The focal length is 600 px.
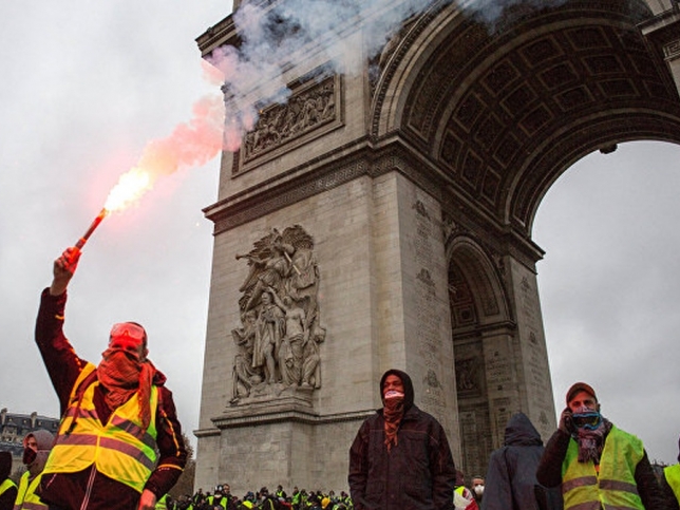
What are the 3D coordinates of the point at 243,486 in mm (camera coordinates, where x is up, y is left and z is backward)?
(-5009, 2095, -12807)

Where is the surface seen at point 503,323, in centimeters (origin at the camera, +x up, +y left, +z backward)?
(-198, -468, -1763)

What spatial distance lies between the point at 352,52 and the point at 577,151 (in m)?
8.52

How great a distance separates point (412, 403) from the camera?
149 inches

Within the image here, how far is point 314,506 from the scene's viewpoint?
32.4 ft

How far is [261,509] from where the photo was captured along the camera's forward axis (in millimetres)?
9921

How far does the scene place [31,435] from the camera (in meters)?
4.09

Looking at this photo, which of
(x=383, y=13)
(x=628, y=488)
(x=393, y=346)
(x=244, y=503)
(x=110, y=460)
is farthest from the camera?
(x=383, y=13)

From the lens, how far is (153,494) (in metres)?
2.49

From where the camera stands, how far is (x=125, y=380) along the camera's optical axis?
2671mm

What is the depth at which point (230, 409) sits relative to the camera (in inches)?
549

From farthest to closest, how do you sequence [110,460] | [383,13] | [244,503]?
[383,13] → [244,503] → [110,460]

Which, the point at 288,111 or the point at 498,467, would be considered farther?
the point at 288,111

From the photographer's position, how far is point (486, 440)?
17.1 metres

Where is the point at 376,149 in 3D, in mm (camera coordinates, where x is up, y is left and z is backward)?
(2595, -883, -14775)

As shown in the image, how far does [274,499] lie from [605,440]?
25.1 ft

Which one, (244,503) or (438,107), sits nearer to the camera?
(244,503)

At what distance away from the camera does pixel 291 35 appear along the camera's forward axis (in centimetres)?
1729

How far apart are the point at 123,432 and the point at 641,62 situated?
683 inches

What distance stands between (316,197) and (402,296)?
377cm

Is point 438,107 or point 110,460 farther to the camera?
point 438,107

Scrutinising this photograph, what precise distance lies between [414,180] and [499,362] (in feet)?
20.2

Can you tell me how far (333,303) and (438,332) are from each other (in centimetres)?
258
